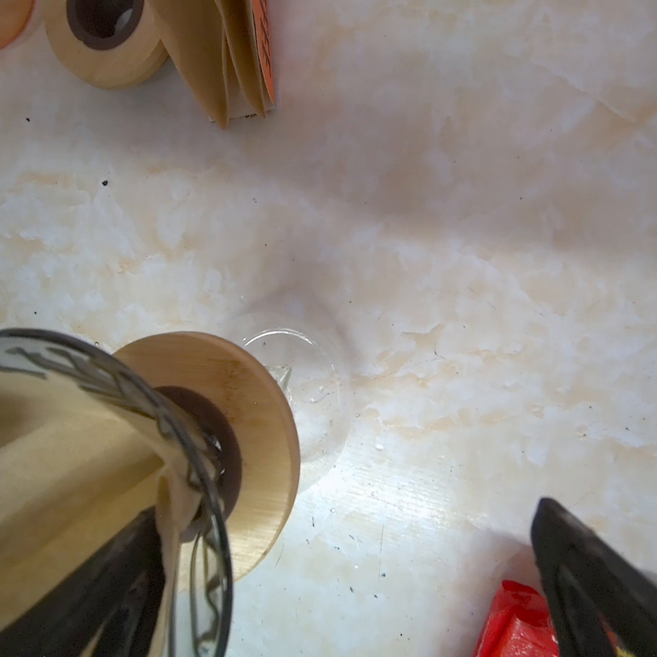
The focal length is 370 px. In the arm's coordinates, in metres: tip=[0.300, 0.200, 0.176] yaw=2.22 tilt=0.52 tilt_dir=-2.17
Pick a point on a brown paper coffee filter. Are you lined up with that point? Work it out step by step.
Brown paper coffee filter: at (55, 455)
Where the gripper would land: (387, 395)
Gap right in the image ~ -0.101 m
Gap up in the image ~ 0.006 m (measured in the arm's xy plane; from this camera angle, the point appears below the landing spot)
Image right, in the arm's axes = (cos(yaw), sin(yaw)) = (cos(2.22), sin(2.22)) = (-0.605, 0.797)
Image up, in the arm's axes = (-sin(yaw), cos(yaw)) = (-0.797, -0.605)
Move = gap right * image right + gap up * image up = -0.101 * (-0.605, 0.797) + 0.006 * (-0.797, -0.605) = (0.056, -0.084) m
Goal = tip + move = (0.300, 0.200) + (0.056, -0.084) = (0.356, 0.116) m
Length of the move = sqrt(0.056**2 + (-0.084)**2) = 0.101 m
Lined up (within 0.02 m)? 0.101 >= 0.02, so no
